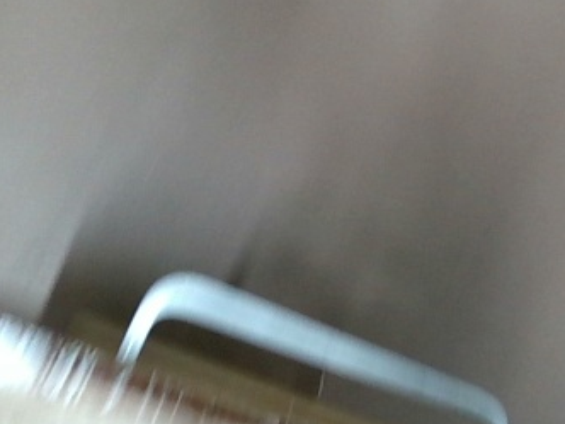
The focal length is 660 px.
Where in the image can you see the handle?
(331,355)

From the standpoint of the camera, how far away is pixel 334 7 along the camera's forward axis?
426mm

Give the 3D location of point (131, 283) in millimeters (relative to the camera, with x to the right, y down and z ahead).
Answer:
(-89, 43, 409)

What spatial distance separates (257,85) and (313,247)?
10.7cm

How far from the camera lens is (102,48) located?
1.349ft

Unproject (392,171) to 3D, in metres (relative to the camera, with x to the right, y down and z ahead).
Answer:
(0.072, -0.027, 0.428)

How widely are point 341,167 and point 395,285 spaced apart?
0.277ft

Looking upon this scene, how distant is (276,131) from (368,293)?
0.119 metres

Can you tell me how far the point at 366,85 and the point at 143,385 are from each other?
0.254 m

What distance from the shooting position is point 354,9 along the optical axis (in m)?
0.427

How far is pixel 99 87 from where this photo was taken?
41.0cm

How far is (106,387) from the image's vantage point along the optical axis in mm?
248

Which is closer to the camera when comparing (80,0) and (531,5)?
(80,0)

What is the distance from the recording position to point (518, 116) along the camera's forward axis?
0.437 m

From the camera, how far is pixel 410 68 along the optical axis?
1.412 ft

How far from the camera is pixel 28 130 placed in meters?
0.406
